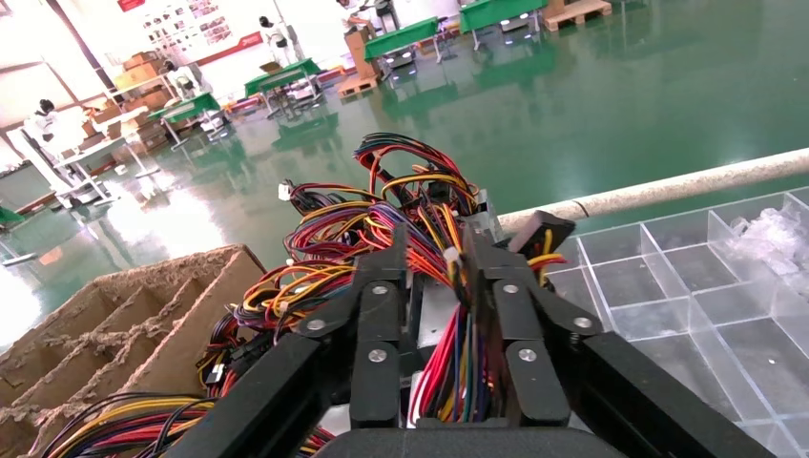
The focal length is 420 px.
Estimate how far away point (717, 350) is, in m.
0.357
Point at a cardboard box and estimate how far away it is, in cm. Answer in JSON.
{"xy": [147, 71], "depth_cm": 655.1}
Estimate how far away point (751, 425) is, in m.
0.292
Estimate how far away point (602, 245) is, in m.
0.510
